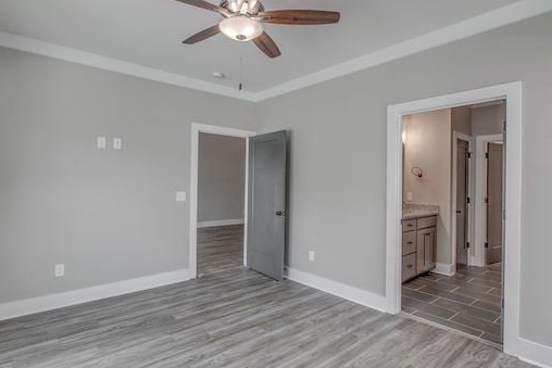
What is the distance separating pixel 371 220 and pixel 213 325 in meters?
1.96

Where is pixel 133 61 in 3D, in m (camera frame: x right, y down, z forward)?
(-1.72, -1.48, 3.72)

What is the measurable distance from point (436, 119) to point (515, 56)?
2440 millimetres

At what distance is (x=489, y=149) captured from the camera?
17.3 feet

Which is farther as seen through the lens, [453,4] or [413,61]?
[413,61]

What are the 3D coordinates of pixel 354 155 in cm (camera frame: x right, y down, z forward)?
(92, -33, 364)

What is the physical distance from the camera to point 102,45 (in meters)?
3.27

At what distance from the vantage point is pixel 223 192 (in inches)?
367

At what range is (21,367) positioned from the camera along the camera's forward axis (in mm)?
2270

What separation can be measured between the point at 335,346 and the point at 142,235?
2.62 meters

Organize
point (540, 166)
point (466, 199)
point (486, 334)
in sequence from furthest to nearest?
point (466, 199) → point (486, 334) → point (540, 166)

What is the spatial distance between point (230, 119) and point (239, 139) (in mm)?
4882

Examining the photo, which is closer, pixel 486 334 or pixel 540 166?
pixel 540 166

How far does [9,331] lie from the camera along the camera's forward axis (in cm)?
279

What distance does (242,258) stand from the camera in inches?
213

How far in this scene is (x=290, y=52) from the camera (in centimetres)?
342

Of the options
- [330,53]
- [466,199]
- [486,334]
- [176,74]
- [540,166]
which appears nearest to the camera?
[540,166]

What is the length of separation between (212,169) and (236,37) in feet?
23.9

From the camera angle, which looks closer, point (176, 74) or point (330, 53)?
point (330, 53)

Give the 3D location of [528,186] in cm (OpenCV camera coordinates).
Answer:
(195, 2, 241)

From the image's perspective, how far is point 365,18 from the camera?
8.88ft

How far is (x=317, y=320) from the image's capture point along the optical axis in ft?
10.2

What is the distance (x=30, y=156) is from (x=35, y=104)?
54cm
